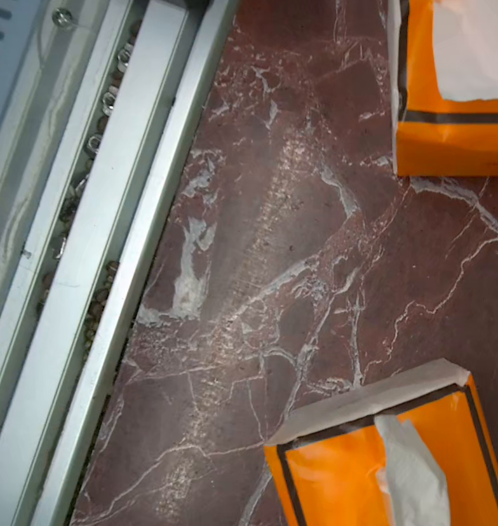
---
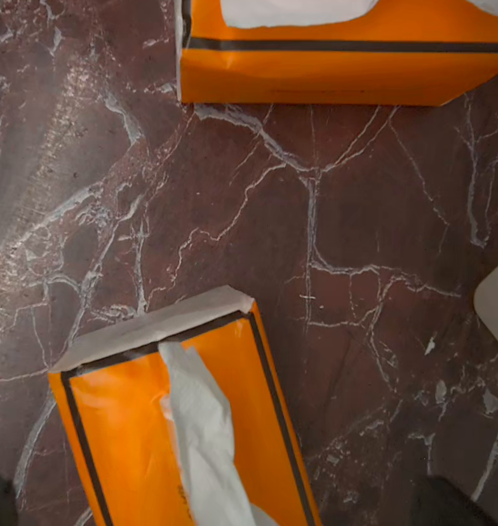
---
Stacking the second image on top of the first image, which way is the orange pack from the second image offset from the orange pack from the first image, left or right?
left
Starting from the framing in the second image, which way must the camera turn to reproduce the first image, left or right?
left
